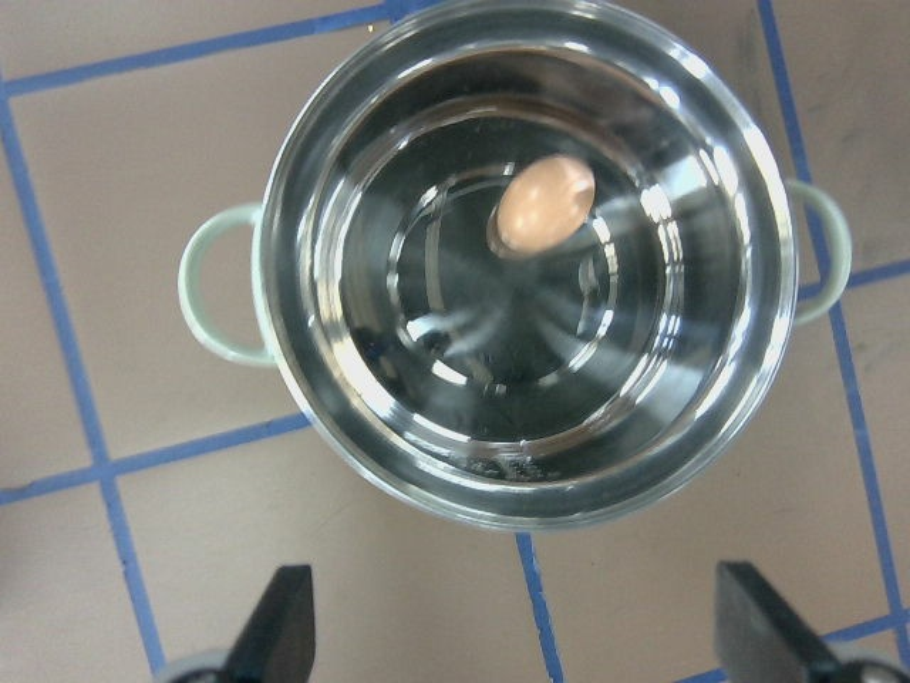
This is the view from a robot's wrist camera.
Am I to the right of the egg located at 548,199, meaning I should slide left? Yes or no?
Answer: no
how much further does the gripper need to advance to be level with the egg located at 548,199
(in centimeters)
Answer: 17.4
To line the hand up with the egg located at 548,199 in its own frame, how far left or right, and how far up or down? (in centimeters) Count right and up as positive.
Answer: [3.1, 11.0]
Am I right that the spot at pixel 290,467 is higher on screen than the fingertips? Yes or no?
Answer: yes
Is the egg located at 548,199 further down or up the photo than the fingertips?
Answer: up
